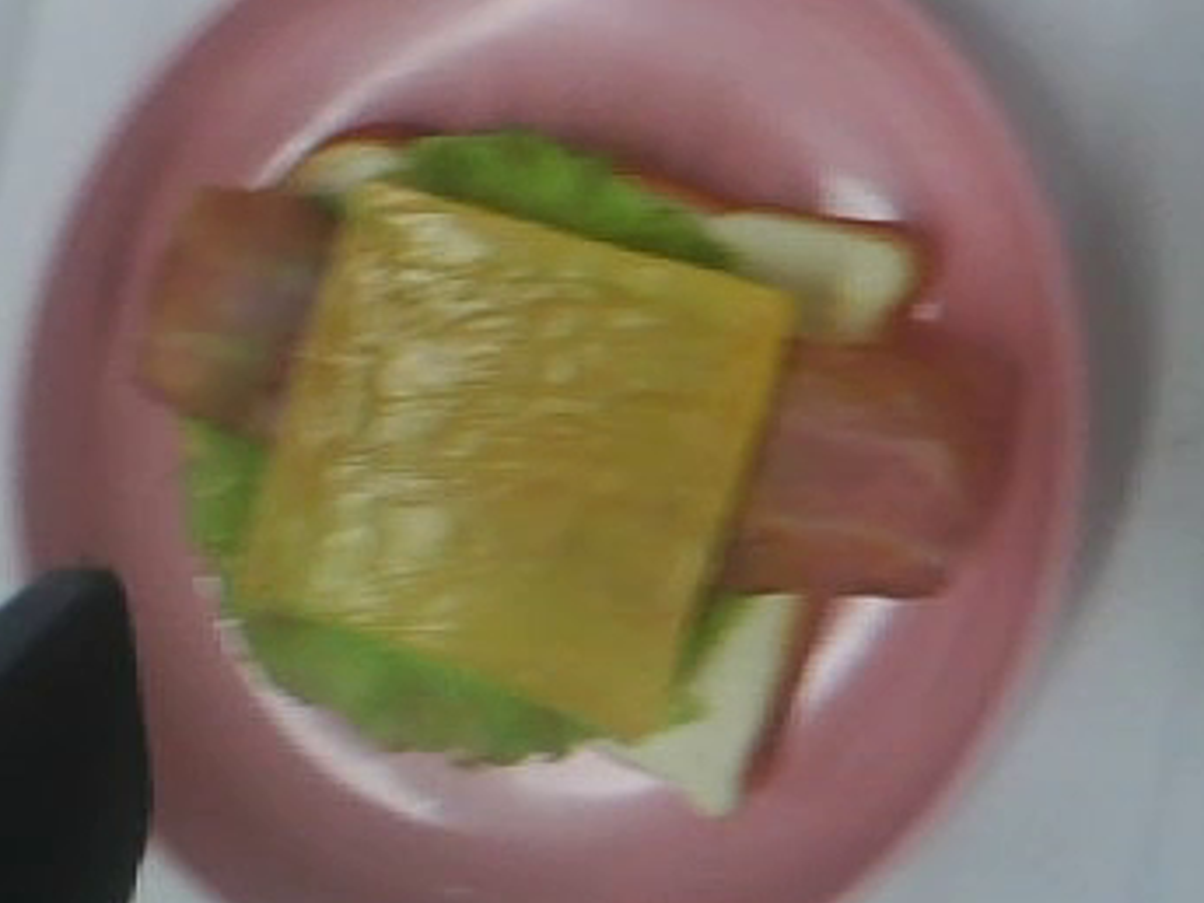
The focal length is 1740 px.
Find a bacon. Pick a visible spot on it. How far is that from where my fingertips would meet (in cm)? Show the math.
Where the fingertips would meet: pixel (669, 669), depth ≈ 12.0 cm
Bacon: pixel (236, 274), depth ≈ 33.1 cm
Ahead = object depth − fingertip depth = 33.1 − 12.0 = 21.1 cm
Right of the fingertips ≈ -8.1 cm
Down from the fingertips ≈ -2.0 cm
Straight-line distance = √(ahead² + right² + down²) = √(21.1² + (-8.1)² + (-2.0)²) = 22.7 cm
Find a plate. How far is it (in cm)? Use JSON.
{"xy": [663, 22], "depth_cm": 34.5}
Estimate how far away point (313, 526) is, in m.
0.321
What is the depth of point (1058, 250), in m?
0.308
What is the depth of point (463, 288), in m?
0.316
